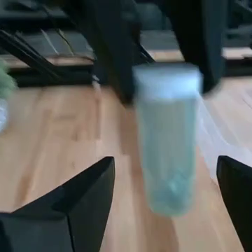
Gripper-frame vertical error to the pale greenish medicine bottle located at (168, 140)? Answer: up: 0.7 in
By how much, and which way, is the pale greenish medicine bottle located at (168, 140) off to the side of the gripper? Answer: left: 0.1 in
